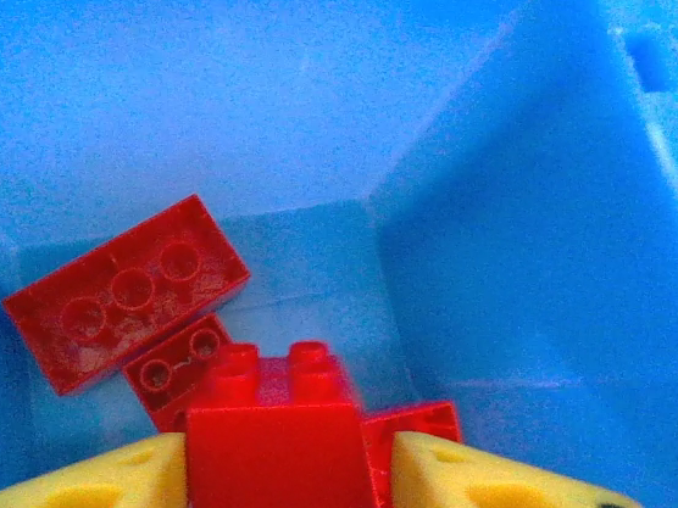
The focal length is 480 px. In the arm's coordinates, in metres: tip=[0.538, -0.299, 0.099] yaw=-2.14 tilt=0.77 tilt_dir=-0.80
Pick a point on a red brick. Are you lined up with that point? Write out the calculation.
Red brick: at (276, 484)
Where the gripper would land if lowered straight down: (291, 459)
Offset right in the picture ≈ -0.004 m
Offset up in the picture ≈ -0.004 m
Picture right, in the arm's axes = (cos(yaw), sin(yaw)) = (cos(-2.14), sin(-2.14)) = (-0.539, -0.842)
Picture up, in the arm's axes = (-sin(yaw), cos(yaw)) = (0.842, -0.539)
Move = offset right × picture right + offset up × picture up = -0.004 × (-0.539, -0.842) + (-0.004) × (0.842, -0.539) = (-0.001, 0.006) m
Goal = tip + move = (0.538, -0.299) + (-0.001, 0.006) = (0.537, -0.293) m
Distance to move = √((-0.001)² + 0.006²) = 0.006 m
Lined up (within 0.02 m)? 0.006 < 0.02, so yes
